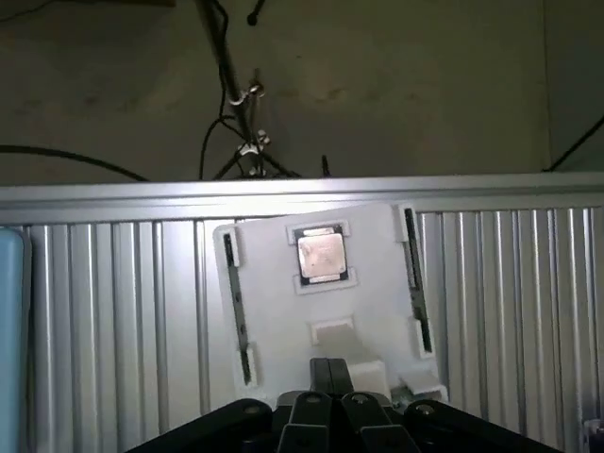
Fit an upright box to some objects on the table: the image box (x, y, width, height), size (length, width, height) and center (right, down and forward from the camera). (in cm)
- white plastic tray: [214, 204, 232, 200]; [19.0, 17.8, 14.8]; [2.7, 7.2, 28.9] cm

